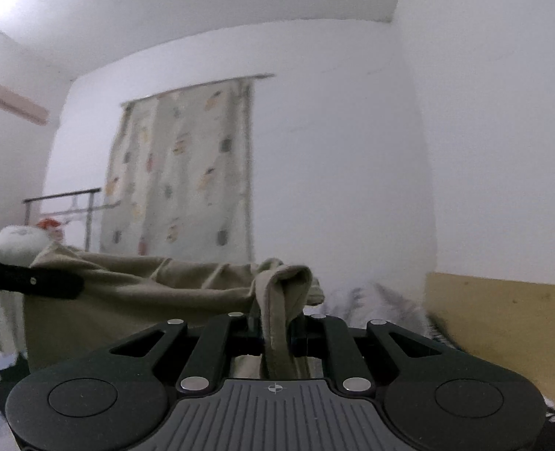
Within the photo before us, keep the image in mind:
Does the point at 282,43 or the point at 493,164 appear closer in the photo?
the point at 493,164

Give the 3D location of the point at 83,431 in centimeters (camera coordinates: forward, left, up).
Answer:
(3.0, 3.6, -3.8)

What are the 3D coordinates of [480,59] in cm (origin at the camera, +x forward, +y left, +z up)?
(73.4, -83.3, 69.2)

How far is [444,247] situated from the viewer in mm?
1263

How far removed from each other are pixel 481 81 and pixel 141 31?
2.295 meters

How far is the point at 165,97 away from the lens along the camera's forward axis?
1.713 m

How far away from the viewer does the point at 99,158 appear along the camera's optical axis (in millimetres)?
1738

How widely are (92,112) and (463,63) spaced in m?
2.644

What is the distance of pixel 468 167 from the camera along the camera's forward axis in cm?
100.9

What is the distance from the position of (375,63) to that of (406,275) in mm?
1394

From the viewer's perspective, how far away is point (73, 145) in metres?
1.815

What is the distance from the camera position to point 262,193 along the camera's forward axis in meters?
1.538

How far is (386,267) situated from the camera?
1.407m

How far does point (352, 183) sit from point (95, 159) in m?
1.880

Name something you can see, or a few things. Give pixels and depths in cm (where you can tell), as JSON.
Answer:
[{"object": "clothes rail", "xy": [65, 194], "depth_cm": 168.6}, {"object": "beige garment", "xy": [139, 292]}, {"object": "white plush toy", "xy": [14, 240]}, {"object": "patterned curtain", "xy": [183, 171], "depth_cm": 161.3}]

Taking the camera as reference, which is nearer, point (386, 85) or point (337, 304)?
point (337, 304)

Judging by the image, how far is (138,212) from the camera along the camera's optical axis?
5.307ft

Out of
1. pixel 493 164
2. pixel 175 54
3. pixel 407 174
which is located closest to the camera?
pixel 493 164
